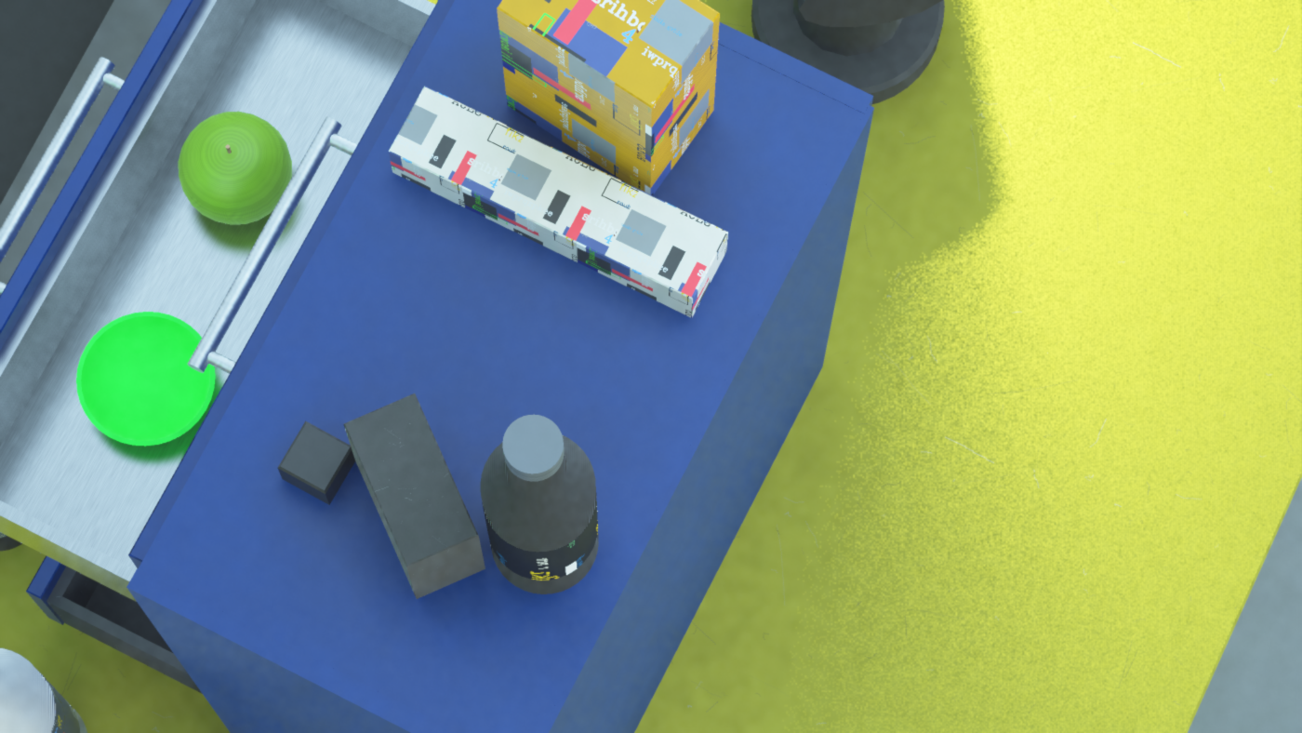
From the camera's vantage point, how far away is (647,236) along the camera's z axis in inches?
77.78

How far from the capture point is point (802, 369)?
243.3cm

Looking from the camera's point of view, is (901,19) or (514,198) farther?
(901,19)

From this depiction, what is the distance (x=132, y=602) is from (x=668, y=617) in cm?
43.2

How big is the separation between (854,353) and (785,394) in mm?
217

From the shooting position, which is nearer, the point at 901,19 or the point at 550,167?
the point at 550,167

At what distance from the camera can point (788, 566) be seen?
100.93 inches

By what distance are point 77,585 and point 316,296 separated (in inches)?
22.05

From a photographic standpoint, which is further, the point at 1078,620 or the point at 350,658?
the point at 1078,620

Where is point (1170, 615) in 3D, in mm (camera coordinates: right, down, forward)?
(374, 179, 2556)

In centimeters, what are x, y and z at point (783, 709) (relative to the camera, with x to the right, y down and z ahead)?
(9.5, 24.5, 253.7)

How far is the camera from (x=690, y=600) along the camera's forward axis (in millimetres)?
2452

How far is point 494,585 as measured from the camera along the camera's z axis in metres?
1.965

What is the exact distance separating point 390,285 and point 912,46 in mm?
733

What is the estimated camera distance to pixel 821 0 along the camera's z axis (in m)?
2.451

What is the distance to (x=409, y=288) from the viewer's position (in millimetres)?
2008

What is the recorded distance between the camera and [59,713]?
2.398m
